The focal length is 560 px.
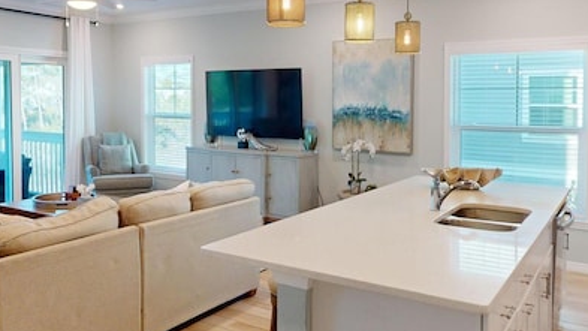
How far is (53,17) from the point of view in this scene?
6912 mm

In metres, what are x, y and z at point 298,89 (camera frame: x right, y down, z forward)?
(0.05, -0.85, 6.20)

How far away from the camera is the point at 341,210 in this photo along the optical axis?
2.88 metres

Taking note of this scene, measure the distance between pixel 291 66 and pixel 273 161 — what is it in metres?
1.11

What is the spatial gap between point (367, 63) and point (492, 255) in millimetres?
3953

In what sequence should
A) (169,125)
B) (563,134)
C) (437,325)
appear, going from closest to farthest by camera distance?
1. (437,325)
2. (563,134)
3. (169,125)

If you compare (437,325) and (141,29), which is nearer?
(437,325)

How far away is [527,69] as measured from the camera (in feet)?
16.6

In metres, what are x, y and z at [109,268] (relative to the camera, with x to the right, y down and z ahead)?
(-0.98, 0.55, 2.95)

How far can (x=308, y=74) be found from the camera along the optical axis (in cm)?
620

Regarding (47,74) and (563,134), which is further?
(47,74)

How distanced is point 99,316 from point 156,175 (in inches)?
186

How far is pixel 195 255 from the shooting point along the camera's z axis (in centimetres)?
354

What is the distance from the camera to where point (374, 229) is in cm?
245

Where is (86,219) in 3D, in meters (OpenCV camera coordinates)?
(-1.10, 0.28, 2.90)

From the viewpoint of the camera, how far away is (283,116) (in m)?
6.33

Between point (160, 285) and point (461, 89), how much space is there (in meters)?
3.47

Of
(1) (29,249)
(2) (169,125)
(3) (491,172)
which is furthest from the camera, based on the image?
(2) (169,125)

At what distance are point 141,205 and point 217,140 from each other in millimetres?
3732

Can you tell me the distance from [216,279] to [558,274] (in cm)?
214

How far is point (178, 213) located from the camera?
11.4 feet

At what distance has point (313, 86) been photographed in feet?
20.3

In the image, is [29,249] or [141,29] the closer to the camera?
[29,249]
